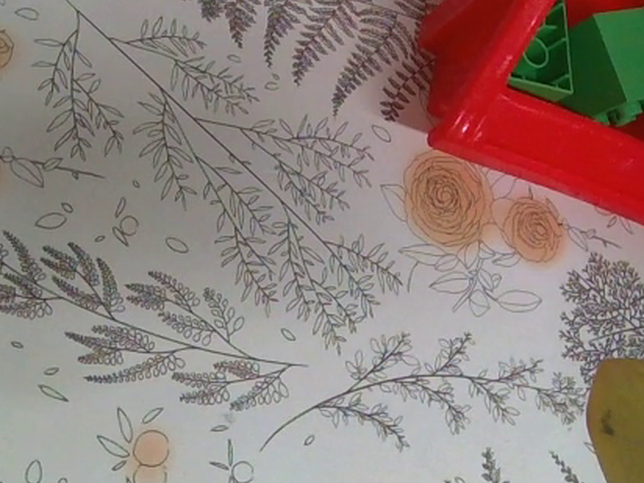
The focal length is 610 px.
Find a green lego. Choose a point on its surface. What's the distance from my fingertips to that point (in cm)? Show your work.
Where the fingertips would meet: pixel (284, 395), depth ≈ 9.4 cm
Green lego: pixel (619, 61), depth ≈ 24.1 cm
Forward = object depth - fingertip depth = 24.1 - 9.4 = 14.7 cm
Right of the fingertips ≈ 13.7 cm
Down from the fingertips ≈ -7.9 cm
Distance = √(forward² + right² + down²) = √(14.7² + 13.7² + (-7.9)²) = 21.6 cm
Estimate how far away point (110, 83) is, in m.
0.206
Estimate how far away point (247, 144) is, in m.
0.217
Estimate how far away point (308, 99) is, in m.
0.229
